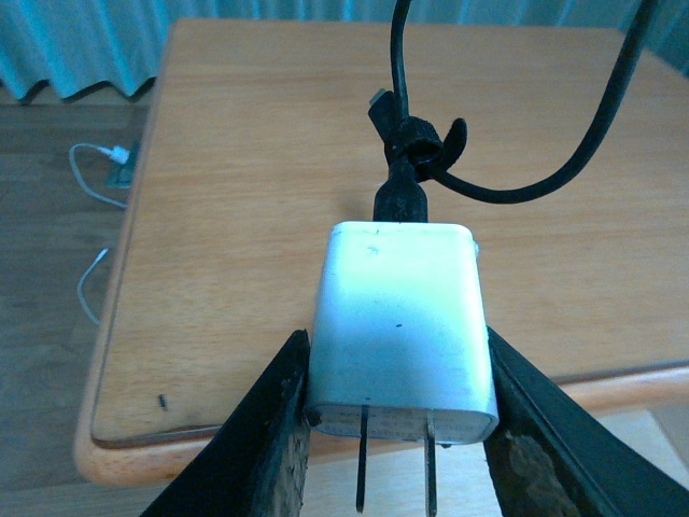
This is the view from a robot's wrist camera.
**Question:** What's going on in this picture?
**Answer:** A dark gripper is holding a white, two-pronged block with a black cord above a wooden tabletop, with a blue curtain in the background.

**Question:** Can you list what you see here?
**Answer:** I see a white block with two prongs, a black cord tied in a knot, dark gripper fingers, a wooden surface, some white cables and a blue curtain.

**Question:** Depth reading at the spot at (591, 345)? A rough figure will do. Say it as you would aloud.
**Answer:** Twenty centimetres.

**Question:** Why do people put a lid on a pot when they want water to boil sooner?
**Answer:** The lid traps heat and steam, so the water warms up faster.

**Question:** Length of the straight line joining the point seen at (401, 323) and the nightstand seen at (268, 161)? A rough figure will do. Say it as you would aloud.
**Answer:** Twenty-one centimetres.

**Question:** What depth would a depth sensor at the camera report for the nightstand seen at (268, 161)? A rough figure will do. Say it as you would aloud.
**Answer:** Twenty-seven centimetres.

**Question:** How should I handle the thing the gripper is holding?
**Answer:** Hold it by its white body rather than by the cord, and keep clear of the two thin prongs.

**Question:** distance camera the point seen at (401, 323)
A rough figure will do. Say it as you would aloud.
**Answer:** Nine centimetres.

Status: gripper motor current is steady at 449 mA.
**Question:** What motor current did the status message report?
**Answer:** 449 mA

